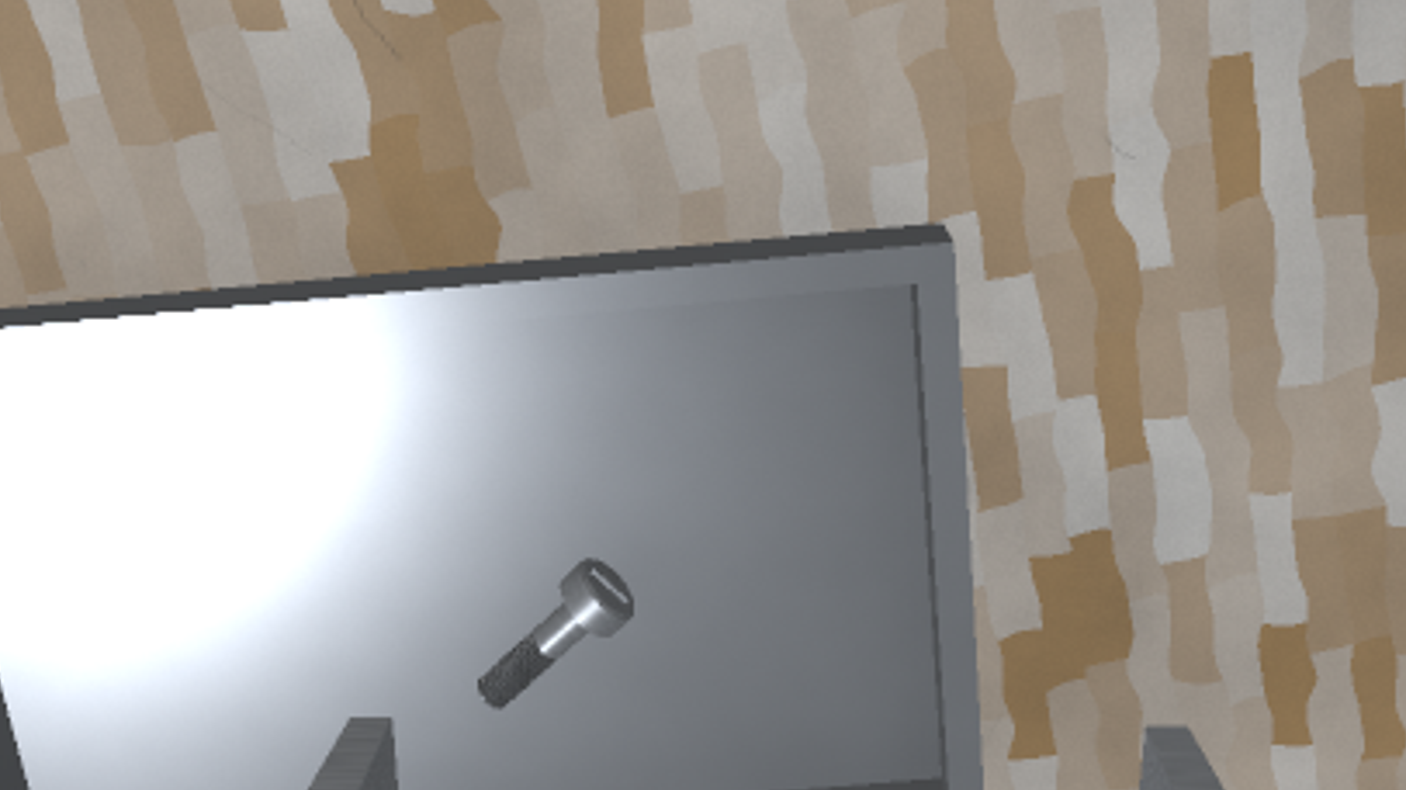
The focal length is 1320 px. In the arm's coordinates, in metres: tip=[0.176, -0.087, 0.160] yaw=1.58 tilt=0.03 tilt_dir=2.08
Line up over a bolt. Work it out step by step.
Bolt: at (583, 611)
Going straight down, the gripper lands at: (757, 432)
Error right in the image ~ -0.034 m
Error up in the image ~ -0.032 m
Image right, in the arm's axes = (cos(yaw), sin(yaw)) = (cos(1.58), sin(1.58)) = (-0.009, 1.000)
Image up, in the arm's axes = (-sin(yaw), cos(yaw)) = (-1.000, -0.009)
Move = error right * image right + error up * image up = -0.034 * (-0.009, 1.000) + (-0.032) * (-1.000, -0.009) = (0.032, -0.034) m
New position = tip + move = (0.176, -0.087) + (0.032, -0.034) = (0.208, -0.121) m
Length of the move = sqrt(0.032**2 + (-0.034)**2) = 0.047 m
Already lined up (within 0.02 m)? 0.047 >= 0.02, so no
